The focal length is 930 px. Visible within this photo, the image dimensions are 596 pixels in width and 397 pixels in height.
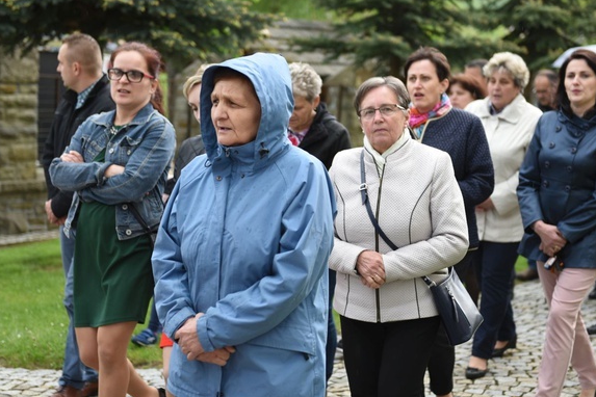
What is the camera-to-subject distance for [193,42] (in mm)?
11985

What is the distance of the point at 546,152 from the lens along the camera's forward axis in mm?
5797

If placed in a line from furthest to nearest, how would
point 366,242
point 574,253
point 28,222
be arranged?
point 28,222 → point 574,253 → point 366,242

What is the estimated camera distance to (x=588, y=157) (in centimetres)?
561

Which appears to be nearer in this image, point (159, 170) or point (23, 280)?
point (159, 170)

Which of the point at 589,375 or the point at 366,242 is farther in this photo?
the point at 589,375

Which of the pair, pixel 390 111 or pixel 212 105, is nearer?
pixel 212 105

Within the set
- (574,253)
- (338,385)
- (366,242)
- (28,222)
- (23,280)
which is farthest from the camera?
(28,222)

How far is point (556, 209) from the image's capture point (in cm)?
575

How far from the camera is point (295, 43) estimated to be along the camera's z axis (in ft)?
52.0

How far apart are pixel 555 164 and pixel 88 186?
2.81 metres

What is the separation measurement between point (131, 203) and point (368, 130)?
136 cm

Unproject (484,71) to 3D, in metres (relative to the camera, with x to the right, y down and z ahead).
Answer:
(1.51, -1.03, 7.56)

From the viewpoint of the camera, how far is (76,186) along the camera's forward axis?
5045mm

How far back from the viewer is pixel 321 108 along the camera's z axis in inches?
241

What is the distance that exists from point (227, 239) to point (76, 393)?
3175 millimetres

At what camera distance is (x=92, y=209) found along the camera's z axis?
5.10 metres

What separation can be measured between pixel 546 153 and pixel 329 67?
11185 millimetres

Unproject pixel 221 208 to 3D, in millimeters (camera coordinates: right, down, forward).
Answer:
(-280, 36, 3410)

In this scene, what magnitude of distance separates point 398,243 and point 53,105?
11.2 m

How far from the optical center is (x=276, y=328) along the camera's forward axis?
338 centimetres

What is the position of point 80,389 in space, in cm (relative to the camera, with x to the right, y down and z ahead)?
(-142, 125, 615)

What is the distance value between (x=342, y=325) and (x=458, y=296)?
60 cm
